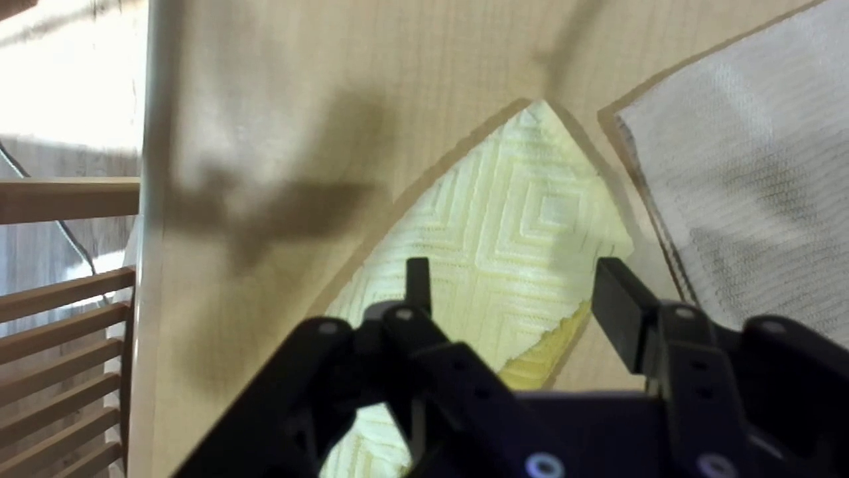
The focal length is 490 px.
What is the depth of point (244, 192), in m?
0.329
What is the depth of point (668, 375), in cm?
9.4
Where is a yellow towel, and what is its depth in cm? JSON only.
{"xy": [514, 223], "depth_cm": 27.5}
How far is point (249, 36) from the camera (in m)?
0.312
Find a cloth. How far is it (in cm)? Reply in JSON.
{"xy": [735, 130], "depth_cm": 29.0}
